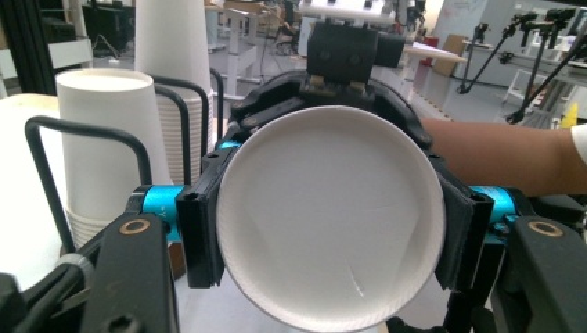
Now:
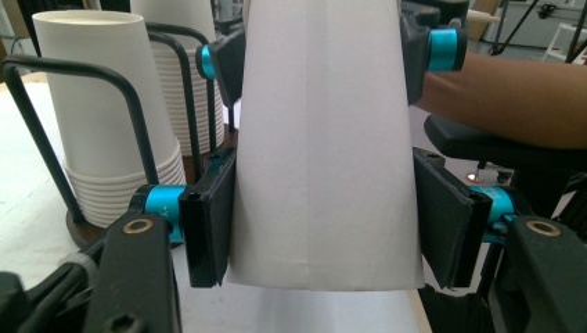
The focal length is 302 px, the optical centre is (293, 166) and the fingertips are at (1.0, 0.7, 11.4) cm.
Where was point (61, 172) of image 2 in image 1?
[62, 212]
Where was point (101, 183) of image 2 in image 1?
[100, 226]
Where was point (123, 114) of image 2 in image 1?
[132, 167]
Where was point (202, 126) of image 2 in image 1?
[195, 166]
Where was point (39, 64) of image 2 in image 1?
[60, 125]
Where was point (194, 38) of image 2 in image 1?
[193, 90]
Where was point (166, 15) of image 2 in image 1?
[168, 68]
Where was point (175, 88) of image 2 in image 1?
[173, 131]
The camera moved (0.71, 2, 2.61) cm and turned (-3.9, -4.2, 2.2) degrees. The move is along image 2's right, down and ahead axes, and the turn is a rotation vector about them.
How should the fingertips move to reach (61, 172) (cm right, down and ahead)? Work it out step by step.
Same point in image 1: (62, 212)
Lens distortion: small
With the camera's turn undone = (62, 212) rotated by (3.9, 4.2, -2.2) degrees = (98, 197)
Parallax in x = 98 - 61 = 37 px
Pixels from centre = 98 - 293 = -195 px
Depth = (focal length * move right - pixels from centre * move ahead) / parallax = (302 * 0.71 - (-195) * 2.61) / 37 = (214.42 - (-508.95)) / 37 = 723.37 / 37 = 19.6 cm
Right of the camera ~ -15.3 cm
Down from the camera ~ 0.4 cm
From the fingertips = (right, down, depth) - fingertips = (-15.3, 0.4, 19.6) - (1.0, 0.7, 11.4) = (-16.3, -0.3, 8.2) cm
Between the fingers? no
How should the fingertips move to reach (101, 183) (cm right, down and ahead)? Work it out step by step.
Same point in image 1: (100, 226)
Lens distortion: small
With the camera's turn undone = (100, 226) rotated by (3.9, 4.2, -2.2) degrees = (134, 209)
Parallax in x = 134 - 101 = 33 px
Pixels from centre = 134 - 293 = -159 px
Depth = (focal length * move right - pixels from centre * move ahead) / parallax = (302 * 0.71 - (-159) * 2.61) / 33 = (214.42 - (-414.99)) / 33 = 629.41 / 33 = 19.1 cm
Right of the camera ~ -12.3 cm
Down from the camera ~ 1.1 cm
From the fingertips = (right, down, depth) - fingertips = (-12.3, 1.1, 19.1) - (1.0, 0.7, 11.4) = (-13.3, 0.4, 7.7) cm
Between the fingers? no
